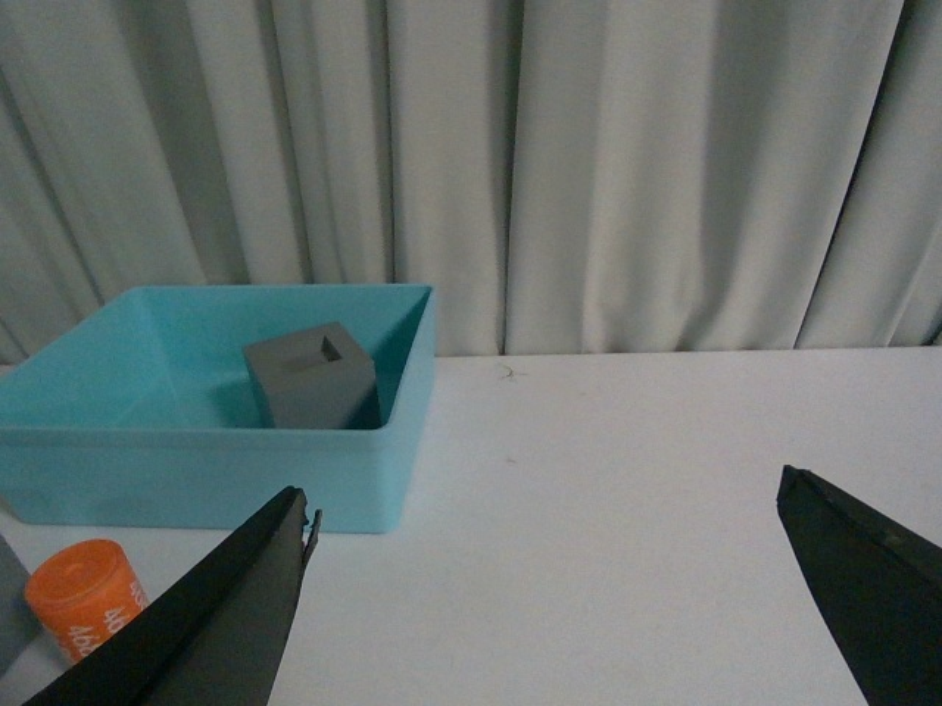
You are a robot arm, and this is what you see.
[request] If a gradient fades the image to black at its bottom edge, which of the orange cylinder at <83, 594> or the square-recess gray cube at <312, 374> would be dimmed more?
[reply] the orange cylinder
[request] Consider two statements: the square-recess gray cube at <312, 374> is to the right of the orange cylinder at <83, 594>, and the square-recess gray cube at <312, 374> is to the left of the orange cylinder at <83, 594>. Which statement fails, the first claim or the second claim?
[reply] the second claim
[request] If the photo is rotated 90 degrees clockwise, which ends up farther left: the square-recess gray cube at <312, 374> or the orange cylinder at <83, 594>?
[reply] the orange cylinder
[request] Dragging the mouse pointer from the orange cylinder at <83, 594> to the square-recess gray cube at <312, 374> in this image, which way would it move, right or left?
[reply] right
